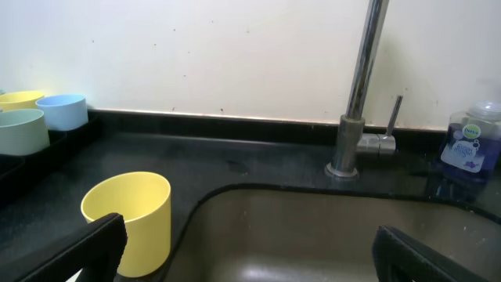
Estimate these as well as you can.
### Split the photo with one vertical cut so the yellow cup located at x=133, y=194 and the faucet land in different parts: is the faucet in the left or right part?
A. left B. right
B.

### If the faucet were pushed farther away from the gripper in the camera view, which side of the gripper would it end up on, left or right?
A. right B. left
A.

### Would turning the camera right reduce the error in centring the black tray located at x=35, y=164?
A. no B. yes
A.

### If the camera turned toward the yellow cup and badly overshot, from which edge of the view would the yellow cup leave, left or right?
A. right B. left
A.

